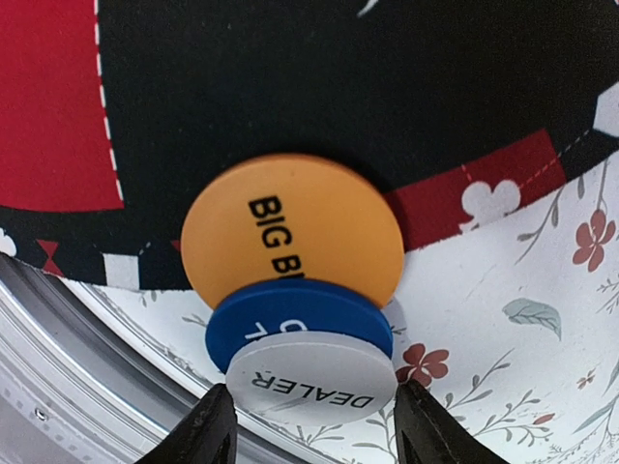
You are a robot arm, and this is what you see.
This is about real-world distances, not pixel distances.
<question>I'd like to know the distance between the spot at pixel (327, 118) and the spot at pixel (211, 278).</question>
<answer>4.3 centimetres.</answer>
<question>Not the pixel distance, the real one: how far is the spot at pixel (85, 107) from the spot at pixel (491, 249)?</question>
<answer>10.4 centimetres.</answer>
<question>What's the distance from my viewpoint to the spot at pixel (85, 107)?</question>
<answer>6.2 centimetres.</answer>
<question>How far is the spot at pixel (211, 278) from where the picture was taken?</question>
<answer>7.2 centimetres.</answer>
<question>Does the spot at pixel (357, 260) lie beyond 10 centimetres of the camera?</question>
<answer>No.</answer>
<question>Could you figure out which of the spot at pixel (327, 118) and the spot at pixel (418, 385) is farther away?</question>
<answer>The spot at pixel (418, 385).</answer>
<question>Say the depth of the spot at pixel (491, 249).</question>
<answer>7.2 centimetres.</answer>
